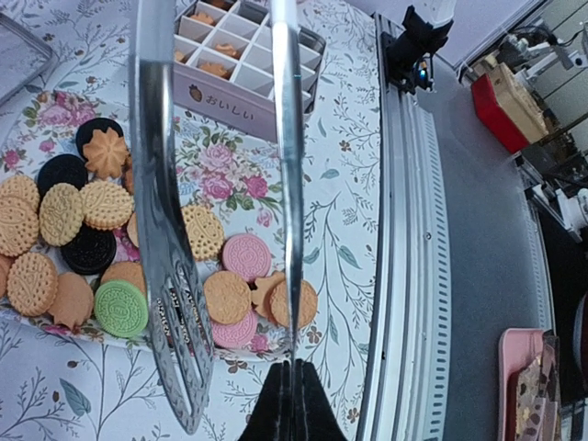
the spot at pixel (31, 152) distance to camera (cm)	21.5
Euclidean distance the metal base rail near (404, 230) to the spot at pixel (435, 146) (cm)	21.5
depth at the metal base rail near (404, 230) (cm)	38.2
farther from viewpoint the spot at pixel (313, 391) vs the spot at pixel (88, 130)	spot at pixel (88, 130)
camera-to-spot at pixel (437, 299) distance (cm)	36.2
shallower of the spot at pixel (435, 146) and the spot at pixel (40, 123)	spot at pixel (40, 123)
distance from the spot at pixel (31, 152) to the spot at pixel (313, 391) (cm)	30.0
